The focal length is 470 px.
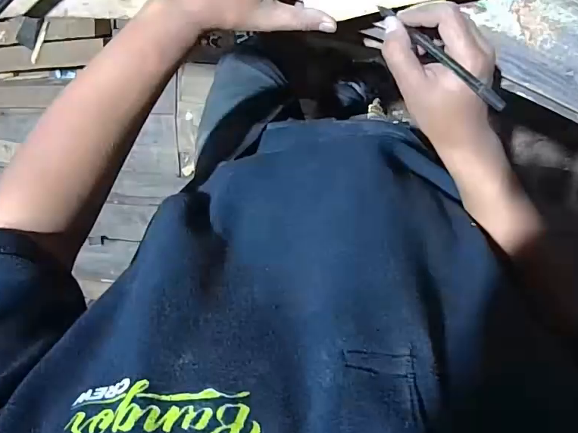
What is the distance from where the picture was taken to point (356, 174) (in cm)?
32.1

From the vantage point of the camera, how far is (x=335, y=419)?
6.41 inches

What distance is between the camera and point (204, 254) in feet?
0.89

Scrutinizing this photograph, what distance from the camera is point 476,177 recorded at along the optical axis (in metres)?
0.35

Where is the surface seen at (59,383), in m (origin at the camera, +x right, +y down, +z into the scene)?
(-0.105, 0.075, 0.184)

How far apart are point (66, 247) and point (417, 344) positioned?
0.24 metres

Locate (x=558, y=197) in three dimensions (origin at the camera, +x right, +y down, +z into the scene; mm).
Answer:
(859, -62, 1315)

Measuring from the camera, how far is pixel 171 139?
1353 millimetres

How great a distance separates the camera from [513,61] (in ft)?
1.28

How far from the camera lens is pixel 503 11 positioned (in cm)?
36.7

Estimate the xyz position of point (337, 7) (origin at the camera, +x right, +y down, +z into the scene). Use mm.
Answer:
(38, -176, 362)

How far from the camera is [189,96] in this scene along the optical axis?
1.30 meters

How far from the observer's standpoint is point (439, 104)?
0.33 meters
